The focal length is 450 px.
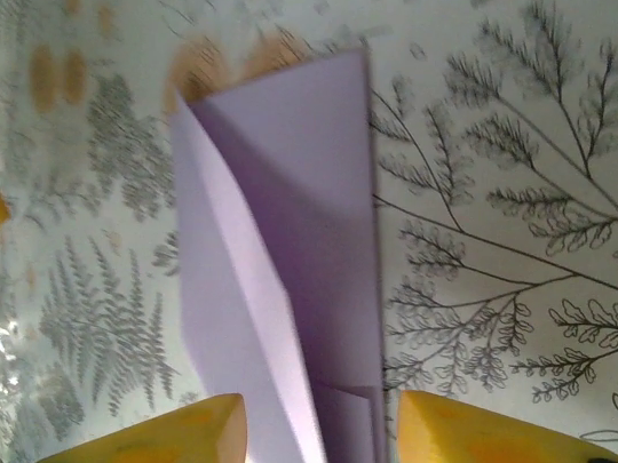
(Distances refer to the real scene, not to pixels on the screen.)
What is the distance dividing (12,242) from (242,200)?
253 millimetres

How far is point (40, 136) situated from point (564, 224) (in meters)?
0.287

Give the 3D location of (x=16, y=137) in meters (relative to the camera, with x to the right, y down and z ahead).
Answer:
(-0.194, -0.062, 0.299)

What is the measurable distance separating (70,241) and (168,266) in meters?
0.100

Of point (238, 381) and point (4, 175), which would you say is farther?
point (4, 175)

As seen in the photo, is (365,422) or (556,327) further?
(365,422)

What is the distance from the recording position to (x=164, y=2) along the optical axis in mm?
181

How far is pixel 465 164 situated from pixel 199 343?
0.130 m

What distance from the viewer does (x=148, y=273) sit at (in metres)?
0.207

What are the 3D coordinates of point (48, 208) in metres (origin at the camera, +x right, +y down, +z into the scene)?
(-0.159, -0.014, 0.275)

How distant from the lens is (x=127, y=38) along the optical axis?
20.1 centimetres

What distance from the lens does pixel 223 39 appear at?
0.161 m

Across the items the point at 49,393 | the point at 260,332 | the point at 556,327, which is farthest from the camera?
the point at 49,393

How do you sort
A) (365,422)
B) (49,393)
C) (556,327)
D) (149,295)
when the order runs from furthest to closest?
(49,393) → (149,295) → (365,422) → (556,327)

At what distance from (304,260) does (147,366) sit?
11.9 centimetres

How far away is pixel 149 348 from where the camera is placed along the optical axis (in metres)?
0.213

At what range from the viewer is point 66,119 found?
0.248 m

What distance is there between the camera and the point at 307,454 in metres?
0.147

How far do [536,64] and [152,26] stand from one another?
0.154 meters

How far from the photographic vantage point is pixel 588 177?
0.303 feet

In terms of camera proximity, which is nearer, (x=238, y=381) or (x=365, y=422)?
(x=365, y=422)

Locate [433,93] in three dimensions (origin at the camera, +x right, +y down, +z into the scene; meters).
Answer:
(0.031, -0.035, 0.113)

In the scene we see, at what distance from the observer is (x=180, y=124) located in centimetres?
18.1
